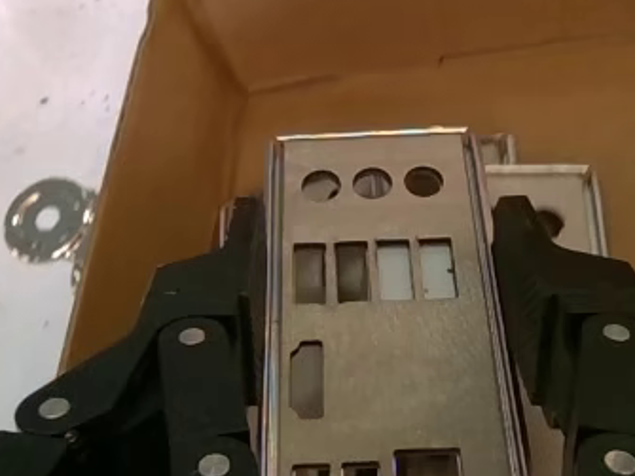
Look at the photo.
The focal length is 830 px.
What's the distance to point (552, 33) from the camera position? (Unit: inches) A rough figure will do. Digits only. 8
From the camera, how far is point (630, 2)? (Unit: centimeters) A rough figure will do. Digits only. 20
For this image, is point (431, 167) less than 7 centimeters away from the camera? no
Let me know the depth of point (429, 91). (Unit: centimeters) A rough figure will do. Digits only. 23
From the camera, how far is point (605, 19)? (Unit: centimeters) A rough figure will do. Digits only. 21
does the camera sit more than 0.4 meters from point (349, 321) no
